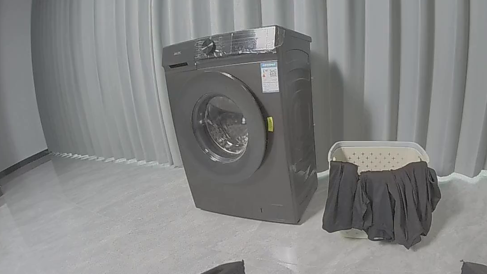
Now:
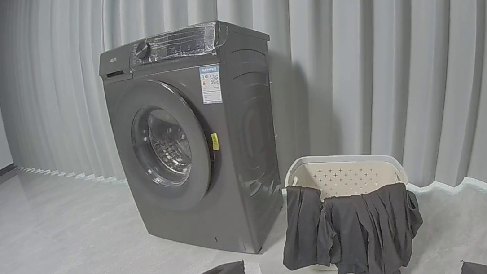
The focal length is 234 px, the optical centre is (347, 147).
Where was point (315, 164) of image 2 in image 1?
[350, 148]
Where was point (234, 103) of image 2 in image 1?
[287, 94]
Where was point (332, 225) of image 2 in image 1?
[366, 194]
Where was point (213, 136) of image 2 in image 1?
[269, 119]
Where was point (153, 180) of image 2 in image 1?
[209, 158]
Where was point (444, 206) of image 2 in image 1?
[461, 193]
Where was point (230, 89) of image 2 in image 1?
[285, 81]
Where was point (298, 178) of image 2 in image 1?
[336, 158]
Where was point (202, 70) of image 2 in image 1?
[263, 65]
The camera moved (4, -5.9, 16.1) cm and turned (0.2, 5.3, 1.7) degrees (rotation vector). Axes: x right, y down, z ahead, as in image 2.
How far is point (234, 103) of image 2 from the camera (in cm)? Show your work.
Same point in image 1: (287, 94)
Lens distortion: too large to triangulate
Depth: about 69.6 cm
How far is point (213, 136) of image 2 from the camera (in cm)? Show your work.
Same point in image 1: (269, 119)
Lens distortion: too large to triangulate
Depth: about 67.4 cm
